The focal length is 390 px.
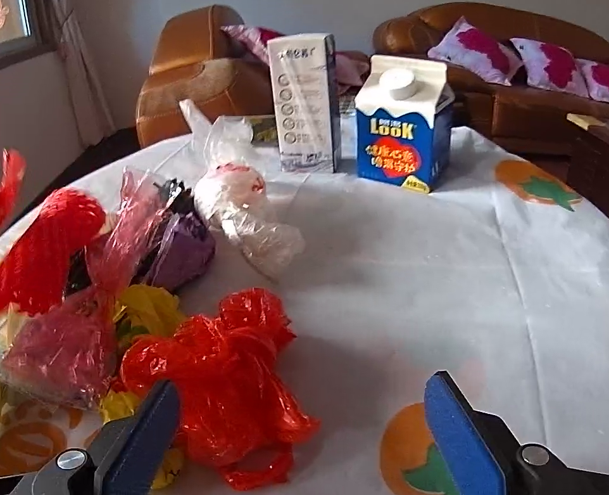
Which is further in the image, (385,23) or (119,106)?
(119,106)

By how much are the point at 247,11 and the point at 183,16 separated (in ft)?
3.147

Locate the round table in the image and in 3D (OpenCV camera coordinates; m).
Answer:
(430, 307), at (0.071, 0.033, 0.210)

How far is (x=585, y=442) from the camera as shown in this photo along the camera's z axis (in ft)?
0.404

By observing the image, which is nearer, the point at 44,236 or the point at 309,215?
the point at 44,236

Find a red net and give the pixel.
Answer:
(50,250)

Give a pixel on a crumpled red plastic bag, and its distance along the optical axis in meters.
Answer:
(227, 389), 0.134 meters

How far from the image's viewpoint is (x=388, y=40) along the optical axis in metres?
2.179

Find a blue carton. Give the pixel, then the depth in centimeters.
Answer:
[404,135], 31.7 centimeters

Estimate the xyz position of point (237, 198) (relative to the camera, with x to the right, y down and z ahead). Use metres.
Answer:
(-0.043, -0.032, 0.248)

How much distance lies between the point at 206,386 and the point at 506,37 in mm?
2763

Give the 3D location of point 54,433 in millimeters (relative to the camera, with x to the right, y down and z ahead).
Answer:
(-126, 91, 150)

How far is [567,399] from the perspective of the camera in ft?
0.472

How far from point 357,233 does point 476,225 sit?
0.093m

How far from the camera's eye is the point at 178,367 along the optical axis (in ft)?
0.416

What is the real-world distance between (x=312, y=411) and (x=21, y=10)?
2.755 metres

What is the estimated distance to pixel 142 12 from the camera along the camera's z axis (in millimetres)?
2153

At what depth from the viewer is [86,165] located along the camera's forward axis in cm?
223.6

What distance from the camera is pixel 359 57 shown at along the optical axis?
2.220 m

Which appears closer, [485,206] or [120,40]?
[485,206]

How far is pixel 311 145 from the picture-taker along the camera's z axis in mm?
364
